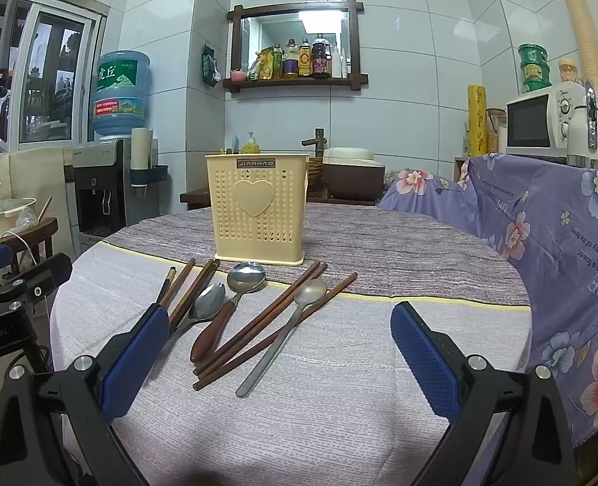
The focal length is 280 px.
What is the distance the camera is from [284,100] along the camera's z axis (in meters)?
1.327

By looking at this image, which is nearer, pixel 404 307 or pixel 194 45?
pixel 404 307

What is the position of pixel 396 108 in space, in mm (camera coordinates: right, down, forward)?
(518, -686, 1246)

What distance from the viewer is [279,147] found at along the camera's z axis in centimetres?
140.9

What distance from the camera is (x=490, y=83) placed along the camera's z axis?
1.013 m

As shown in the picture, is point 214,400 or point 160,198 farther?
point 160,198

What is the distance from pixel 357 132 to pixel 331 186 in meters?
0.530

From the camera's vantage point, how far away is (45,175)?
2.488 ft

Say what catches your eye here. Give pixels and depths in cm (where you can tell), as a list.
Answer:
- microwave (538, 123)
- long steel spoon (288, 329): 24.1 cm
- floral-covered counter (556, 242)
- grey-purple runner (391, 245): 47.5 cm
- wooden-handled spoon (229, 304): 26.8 cm
- pale lilac cloth (323, 407): 15.8 cm

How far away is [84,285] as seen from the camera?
281mm

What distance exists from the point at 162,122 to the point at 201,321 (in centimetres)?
114.8

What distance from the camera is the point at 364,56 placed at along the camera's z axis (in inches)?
46.60

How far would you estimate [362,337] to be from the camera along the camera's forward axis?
231mm

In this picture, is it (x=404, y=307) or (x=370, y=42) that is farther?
(x=370, y=42)

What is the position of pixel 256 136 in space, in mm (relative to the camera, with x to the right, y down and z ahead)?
(-228, -580, 1408)

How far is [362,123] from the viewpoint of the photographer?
130.4 cm

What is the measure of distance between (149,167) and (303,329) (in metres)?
0.990

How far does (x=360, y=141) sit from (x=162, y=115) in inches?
38.70
